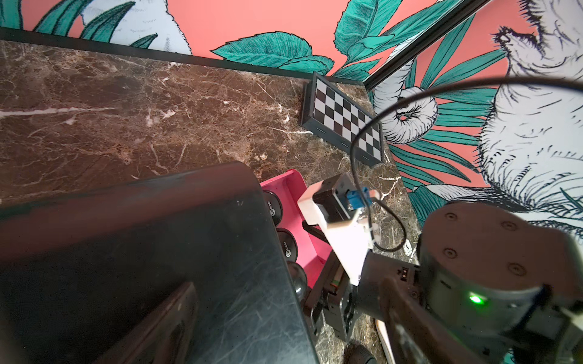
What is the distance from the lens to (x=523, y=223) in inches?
4.25

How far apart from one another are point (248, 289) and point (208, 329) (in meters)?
0.025

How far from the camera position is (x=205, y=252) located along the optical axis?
0.107 m

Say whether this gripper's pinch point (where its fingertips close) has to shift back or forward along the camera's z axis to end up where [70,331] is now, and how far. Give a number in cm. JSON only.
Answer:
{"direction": "back", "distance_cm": 1.8}

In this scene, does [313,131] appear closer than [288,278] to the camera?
No

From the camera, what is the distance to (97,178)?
23.8 cm

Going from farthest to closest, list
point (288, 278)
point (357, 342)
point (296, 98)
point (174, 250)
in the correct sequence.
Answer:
point (296, 98) → point (357, 342) → point (288, 278) → point (174, 250)

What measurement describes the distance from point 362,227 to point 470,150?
0.584 m

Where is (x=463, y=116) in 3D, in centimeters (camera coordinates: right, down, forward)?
(48.6, -15.6, 55.8)

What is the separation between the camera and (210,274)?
0.346 feet

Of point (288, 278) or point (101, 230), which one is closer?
point (101, 230)

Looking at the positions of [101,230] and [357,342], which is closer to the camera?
[101,230]

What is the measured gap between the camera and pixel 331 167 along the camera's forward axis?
46.4 centimetres

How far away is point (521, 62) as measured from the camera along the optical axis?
1.515 ft

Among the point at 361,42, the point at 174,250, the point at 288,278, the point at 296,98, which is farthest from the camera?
the point at 361,42

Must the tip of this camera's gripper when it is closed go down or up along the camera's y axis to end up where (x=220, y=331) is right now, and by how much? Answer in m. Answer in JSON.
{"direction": "down", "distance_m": 0.021}

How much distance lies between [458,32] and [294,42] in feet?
1.475

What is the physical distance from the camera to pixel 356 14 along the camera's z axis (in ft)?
1.426

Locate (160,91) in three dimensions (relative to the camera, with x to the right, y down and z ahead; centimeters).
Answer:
(-18.8, -12.0, 30.6)

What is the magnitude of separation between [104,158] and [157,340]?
0.852ft

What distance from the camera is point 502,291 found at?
0.093m

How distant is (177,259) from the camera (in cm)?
10.0

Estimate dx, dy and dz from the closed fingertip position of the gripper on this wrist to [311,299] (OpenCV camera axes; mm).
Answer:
(23, 53, 87)

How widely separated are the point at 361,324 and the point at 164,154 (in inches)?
17.12

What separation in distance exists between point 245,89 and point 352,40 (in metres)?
0.312

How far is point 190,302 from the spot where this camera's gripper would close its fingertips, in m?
0.043

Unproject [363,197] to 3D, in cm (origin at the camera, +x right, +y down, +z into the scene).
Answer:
(6.8, 1.7, 18.1)
